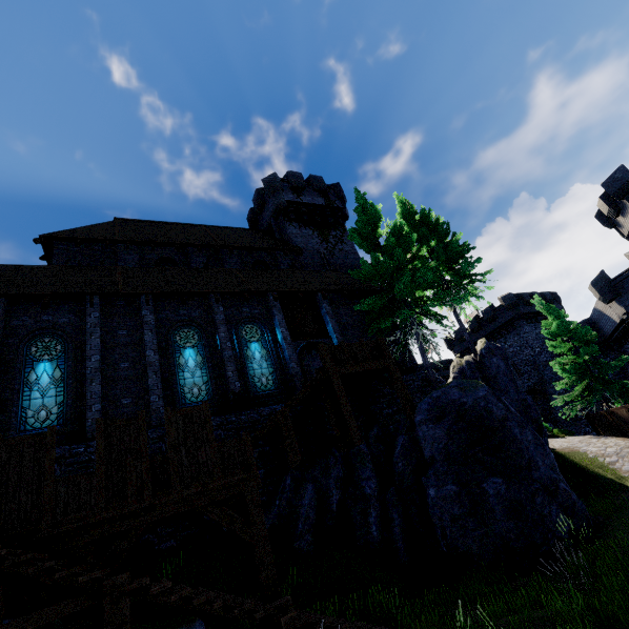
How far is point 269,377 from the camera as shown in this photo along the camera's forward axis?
15.6 metres

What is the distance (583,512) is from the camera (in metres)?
11.8

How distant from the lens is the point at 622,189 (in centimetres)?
2453

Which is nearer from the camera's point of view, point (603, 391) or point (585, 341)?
point (603, 391)

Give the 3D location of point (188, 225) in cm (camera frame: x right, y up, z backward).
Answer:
(-993, 701, -2667)

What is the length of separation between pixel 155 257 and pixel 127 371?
9388 millimetres

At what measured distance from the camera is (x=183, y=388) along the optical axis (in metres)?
13.8

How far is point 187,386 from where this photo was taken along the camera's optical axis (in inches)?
547

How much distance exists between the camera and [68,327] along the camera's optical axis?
13.3m

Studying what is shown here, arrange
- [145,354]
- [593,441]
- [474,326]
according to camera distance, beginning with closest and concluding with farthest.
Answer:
1. [145,354]
2. [593,441]
3. [474,326]

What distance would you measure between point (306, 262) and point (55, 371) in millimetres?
16961

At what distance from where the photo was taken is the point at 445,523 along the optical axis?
11.9 metres

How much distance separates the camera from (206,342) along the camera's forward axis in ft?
50.0

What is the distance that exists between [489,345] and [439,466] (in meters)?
9.32

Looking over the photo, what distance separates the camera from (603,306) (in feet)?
93.6

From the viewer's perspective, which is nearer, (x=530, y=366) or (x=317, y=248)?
(x=317, y=248)

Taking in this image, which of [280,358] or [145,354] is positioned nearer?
[145,354]

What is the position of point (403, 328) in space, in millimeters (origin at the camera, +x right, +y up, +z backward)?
(4545, -730, -17211)

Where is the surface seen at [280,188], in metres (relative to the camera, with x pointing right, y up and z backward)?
(-2.83, 10.39, -27.96)

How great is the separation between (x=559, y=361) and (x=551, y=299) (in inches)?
953

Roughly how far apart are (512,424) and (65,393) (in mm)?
16397

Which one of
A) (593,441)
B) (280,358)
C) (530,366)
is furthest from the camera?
(530,366)

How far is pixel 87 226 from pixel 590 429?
46.2m
